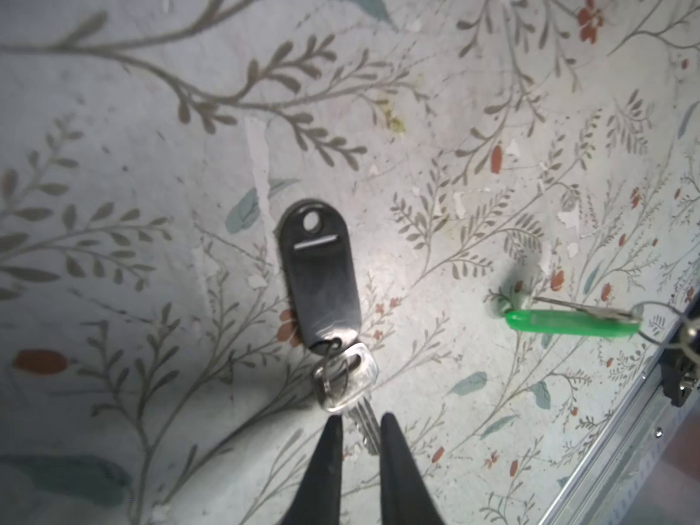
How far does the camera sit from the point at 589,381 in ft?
0.645

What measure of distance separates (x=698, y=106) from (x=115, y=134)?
0.322 metres

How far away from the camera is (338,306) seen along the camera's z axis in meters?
0.101

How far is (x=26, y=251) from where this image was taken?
68mm

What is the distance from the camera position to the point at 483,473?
0.161 meters

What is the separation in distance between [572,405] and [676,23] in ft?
0.728

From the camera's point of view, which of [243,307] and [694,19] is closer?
[243,307]

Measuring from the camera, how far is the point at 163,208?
7.8cm

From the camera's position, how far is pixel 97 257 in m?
0.074

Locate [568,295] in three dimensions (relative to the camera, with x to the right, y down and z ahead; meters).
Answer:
(0.125, 0.017, 0.165)

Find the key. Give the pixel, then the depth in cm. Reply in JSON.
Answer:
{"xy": [346, 382], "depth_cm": 11.1}

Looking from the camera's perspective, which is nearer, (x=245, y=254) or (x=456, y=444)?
(x=245, y=254)

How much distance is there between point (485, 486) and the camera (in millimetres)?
165

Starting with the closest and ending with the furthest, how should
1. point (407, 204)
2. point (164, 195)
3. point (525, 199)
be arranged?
point (164, 195) → point (407, 204) → point (525, 199)

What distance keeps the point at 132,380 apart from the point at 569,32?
205 mm

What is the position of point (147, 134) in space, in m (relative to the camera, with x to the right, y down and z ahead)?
(-0.049, -0.029, 0.073)

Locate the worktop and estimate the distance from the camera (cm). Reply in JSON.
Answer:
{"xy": [122, 137], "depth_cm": 7.2}

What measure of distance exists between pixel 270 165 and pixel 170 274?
39mm

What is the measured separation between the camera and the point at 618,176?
0.165 metres

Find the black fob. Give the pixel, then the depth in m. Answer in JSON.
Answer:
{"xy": [319, 272], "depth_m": 0.097}
